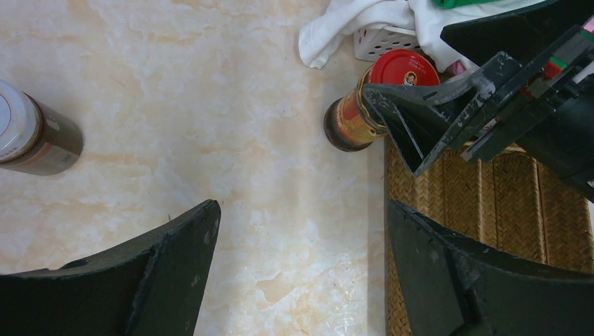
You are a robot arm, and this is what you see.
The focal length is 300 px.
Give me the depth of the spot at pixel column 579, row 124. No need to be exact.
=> The depth is 15 centimetres.
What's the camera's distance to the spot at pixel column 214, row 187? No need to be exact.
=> 33 centimetres or so.
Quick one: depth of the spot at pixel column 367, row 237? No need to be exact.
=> 37 centimetres from the camera.
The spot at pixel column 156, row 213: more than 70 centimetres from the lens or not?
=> no
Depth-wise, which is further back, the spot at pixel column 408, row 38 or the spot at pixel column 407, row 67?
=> The spot at pixel column 408, row 38 is further.
